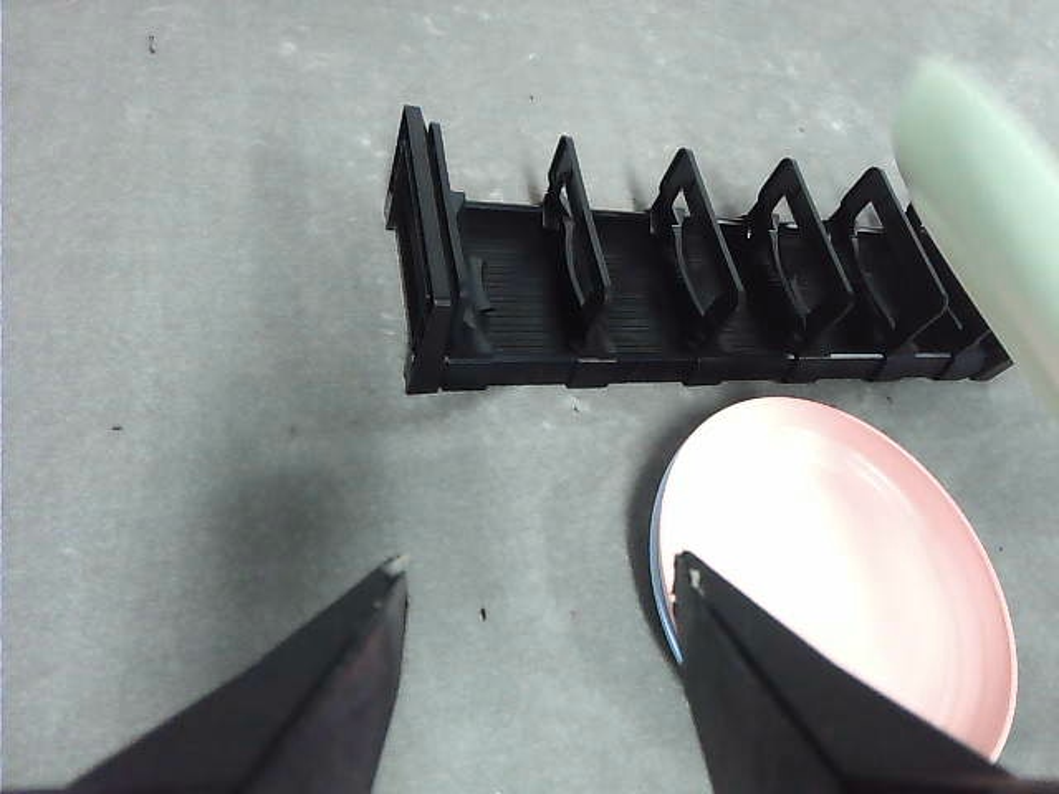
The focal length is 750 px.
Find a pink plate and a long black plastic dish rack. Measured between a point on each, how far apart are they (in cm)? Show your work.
Pink plate: pixel (806, 508), depth ≈ 41.6 cm
Long black plastic dish rack: pixel (560, 290), depth ≈ 43.1 cm
Offset across the image ≈ 18.3 cm
Depth offset = 43.1 - 41.6 = 1.5 cm
Straight-line distance = √(offset across the image² + depth offset²) = √(18.3² + 1.5²) = 18.4 cm
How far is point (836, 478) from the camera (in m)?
0.429
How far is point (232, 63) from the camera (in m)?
0.451
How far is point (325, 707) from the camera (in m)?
0.086
